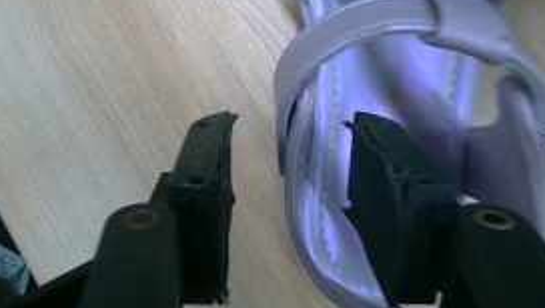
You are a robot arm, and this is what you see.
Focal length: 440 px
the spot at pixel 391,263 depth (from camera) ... 0.080 m
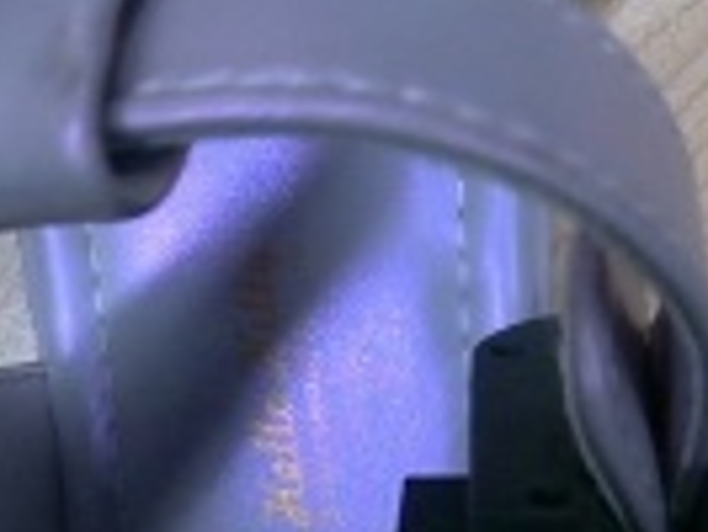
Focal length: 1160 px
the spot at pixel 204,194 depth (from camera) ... 0.111 m
